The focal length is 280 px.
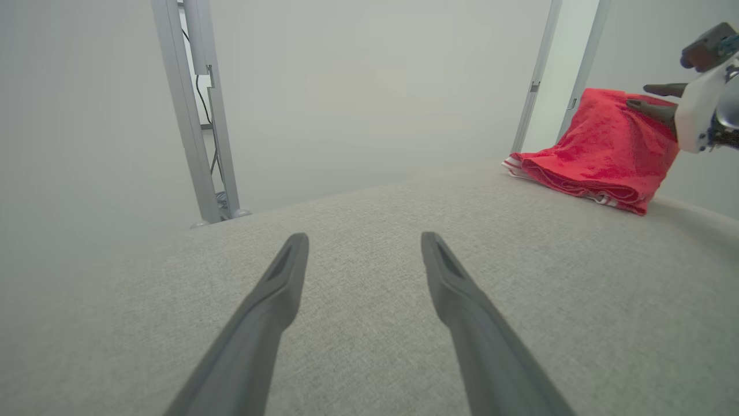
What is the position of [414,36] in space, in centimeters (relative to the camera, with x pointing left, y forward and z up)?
(-9.9, 61.6, 40.2)

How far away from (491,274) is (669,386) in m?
0.12

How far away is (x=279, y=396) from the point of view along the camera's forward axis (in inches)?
5.14

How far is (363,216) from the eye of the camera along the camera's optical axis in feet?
1.03

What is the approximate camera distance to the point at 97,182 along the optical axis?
0.40 meters

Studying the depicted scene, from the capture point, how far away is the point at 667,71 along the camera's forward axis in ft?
2.24

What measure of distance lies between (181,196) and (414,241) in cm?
42.1

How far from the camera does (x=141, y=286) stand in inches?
7.90

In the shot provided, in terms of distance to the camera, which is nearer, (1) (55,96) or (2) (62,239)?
(1) (55,96)

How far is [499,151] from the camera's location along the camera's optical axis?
3.162 ft

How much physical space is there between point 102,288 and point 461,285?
0.828 feet

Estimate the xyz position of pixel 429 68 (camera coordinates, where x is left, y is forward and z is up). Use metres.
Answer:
(-0.145, 0.671, 0.360)

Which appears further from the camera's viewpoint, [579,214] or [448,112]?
[448,112]

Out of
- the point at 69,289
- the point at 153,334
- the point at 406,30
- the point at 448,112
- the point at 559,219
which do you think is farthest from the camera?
the point at 448,112

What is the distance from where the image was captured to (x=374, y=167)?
27.46 inches

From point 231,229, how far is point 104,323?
0.13 meters

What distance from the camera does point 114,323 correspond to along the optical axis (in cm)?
16.8

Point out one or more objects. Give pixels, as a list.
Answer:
- garment (595, 145)
